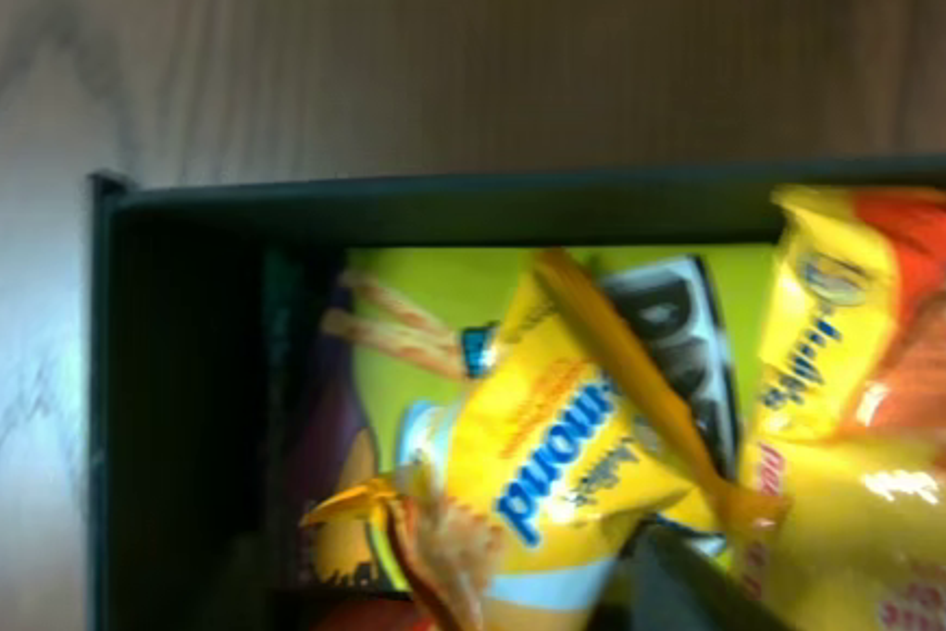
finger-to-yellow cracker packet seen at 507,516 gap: 0.9 inches
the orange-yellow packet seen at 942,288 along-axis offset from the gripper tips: 1.1 inches
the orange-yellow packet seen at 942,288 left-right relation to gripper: right
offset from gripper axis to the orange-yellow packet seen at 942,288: 3.0 inches to the right and 1.3 inches up
